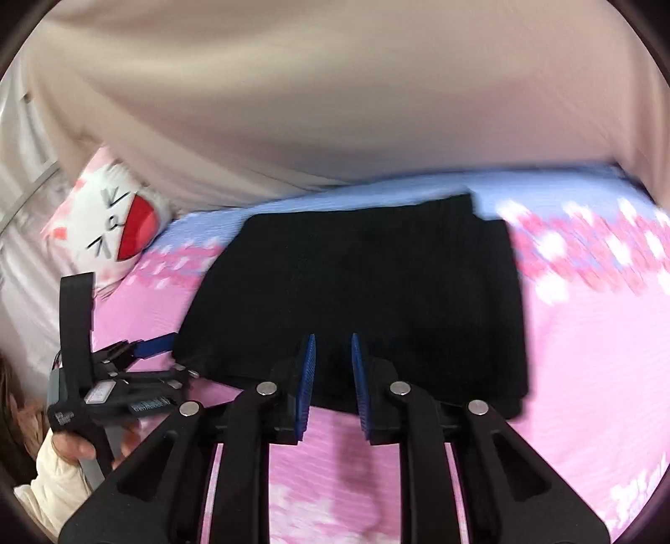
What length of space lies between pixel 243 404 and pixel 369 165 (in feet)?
1.062

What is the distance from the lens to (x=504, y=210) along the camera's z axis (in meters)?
0.225

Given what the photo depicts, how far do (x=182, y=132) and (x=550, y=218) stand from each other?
1.656 feet

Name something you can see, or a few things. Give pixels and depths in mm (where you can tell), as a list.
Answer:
- pants (359, 293): 228 mm
- white pillow (112, 226): 494 mm
- cream sleeve (55, 481)

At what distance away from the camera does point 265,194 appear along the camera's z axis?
0.446m

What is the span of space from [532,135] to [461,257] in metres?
0.188

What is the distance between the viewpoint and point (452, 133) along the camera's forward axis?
235mm

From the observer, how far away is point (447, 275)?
20.0 cm

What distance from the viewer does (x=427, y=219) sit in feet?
0.814

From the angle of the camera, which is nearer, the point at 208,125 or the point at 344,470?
the point at 344,470

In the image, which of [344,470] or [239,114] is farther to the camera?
[239,114]

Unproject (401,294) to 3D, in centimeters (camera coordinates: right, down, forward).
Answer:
(5.7, 1.9, 21.1)

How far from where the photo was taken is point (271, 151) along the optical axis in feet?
1.060

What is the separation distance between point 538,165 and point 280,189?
408mm

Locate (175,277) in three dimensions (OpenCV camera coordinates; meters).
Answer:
(-0.285, 0.010, 0.404)

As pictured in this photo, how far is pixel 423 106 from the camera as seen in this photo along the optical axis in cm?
20.8

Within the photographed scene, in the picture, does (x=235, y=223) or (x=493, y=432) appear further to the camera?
(x=235, y=223)

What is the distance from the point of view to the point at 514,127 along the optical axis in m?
0.198
